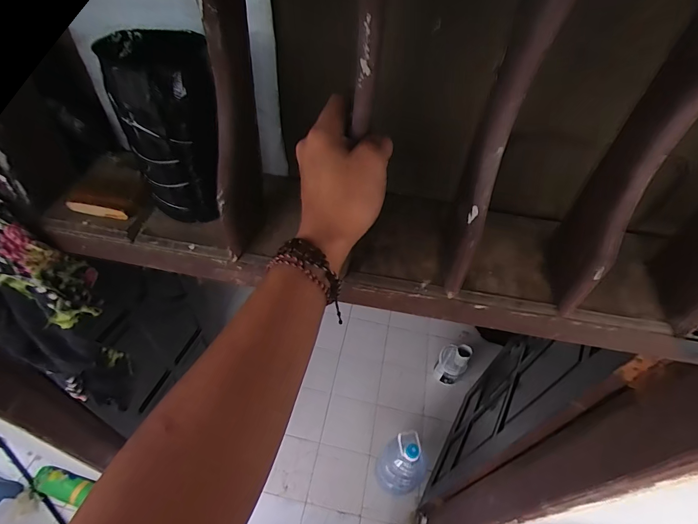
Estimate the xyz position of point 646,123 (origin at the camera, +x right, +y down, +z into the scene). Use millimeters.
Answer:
(208, -97, 255)

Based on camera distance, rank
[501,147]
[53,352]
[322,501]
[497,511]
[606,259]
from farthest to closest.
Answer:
[322,501] > [497,511] > [53,352] > [606,259] > [501,147]

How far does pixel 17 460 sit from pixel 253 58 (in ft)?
8.74

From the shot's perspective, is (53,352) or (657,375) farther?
(657,375)

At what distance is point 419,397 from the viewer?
7.402ft

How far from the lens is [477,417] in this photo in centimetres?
165.2

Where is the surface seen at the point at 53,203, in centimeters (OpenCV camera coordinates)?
(-31.3, -6.1, 38.7)

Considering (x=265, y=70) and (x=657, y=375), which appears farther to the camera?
(x=657, y=375)

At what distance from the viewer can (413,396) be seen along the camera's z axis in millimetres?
2262

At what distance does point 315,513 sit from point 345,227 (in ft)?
6.75

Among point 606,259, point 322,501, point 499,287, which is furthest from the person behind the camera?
point 322,501

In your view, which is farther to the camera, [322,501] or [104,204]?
[322,501]

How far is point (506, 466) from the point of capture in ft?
3.45

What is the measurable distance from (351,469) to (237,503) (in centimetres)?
205.7

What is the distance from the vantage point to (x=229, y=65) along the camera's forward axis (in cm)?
26.3

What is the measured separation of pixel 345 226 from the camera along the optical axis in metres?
0.25

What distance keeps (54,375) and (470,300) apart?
588mm

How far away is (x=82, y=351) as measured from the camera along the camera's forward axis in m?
0.49

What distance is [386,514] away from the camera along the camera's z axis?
1.85 m

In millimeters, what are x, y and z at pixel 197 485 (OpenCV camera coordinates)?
(-75, 110, 181)

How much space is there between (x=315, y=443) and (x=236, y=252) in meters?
2.00

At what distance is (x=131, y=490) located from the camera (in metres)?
0.17

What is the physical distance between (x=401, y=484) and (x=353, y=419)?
46.7cm
